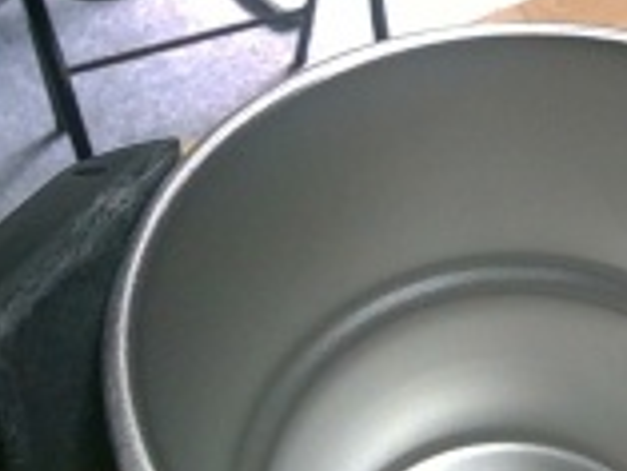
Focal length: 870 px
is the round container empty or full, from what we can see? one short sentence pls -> It looks empty in the part we can see.
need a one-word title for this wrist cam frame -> Container
Is it the case that the steel cup at pixel (569, 345) is closer to the camera than point (245, 61)? Answer yes or no. -> Yes
For this image, determine the depth of point (597, 329). Answer in a sentence. -> I'd say 10.8 cm.
Straight-line distance, the steel cup at pixel (569, 345) to point (477, 269)? Tell me briefly. -> roughly 1.6 cm
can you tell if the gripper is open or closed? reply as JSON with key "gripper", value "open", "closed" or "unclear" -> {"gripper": "unclear"}
